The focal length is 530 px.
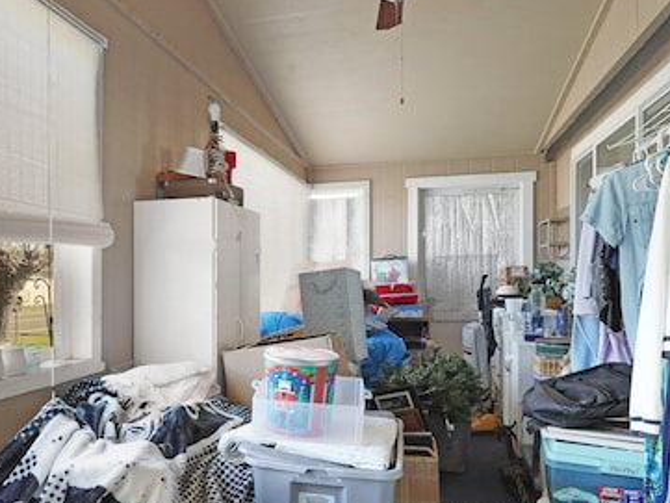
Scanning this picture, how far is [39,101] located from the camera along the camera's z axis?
76.1 inches

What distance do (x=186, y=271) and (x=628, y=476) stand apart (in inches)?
73.7

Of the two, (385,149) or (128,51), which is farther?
(385,149)

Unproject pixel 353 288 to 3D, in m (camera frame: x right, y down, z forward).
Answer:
(0.09, 0.23, 3.20)

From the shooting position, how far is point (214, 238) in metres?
2.41

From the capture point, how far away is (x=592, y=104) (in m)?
4.03

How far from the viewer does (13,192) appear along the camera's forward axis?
1.79m

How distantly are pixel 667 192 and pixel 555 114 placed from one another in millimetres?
3731

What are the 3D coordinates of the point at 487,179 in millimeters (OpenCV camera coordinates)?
(1523, -721, 5716)

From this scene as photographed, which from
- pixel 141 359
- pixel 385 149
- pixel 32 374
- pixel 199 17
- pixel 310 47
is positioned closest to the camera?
pixel 32 374

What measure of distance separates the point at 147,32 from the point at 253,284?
138 cm

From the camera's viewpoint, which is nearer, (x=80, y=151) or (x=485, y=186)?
(x=80, y=151)

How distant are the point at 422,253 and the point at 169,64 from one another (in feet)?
11.8

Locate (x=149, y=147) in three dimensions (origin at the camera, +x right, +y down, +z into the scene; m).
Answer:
(-0.95, -0.52, 2.65)

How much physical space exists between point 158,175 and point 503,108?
3284 millimetres

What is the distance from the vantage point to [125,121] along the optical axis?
8.05 ft

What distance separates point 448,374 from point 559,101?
2786mm

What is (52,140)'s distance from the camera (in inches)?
78.1

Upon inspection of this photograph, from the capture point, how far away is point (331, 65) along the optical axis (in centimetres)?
413

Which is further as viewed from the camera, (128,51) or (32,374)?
(128,51)

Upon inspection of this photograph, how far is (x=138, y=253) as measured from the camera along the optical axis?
2.45 metres

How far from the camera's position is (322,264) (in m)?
5.75

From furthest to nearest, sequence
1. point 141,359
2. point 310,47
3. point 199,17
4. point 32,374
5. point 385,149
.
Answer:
point 385,149 → point 310,47 → point 199,17 → point 141,359 → point 32,374
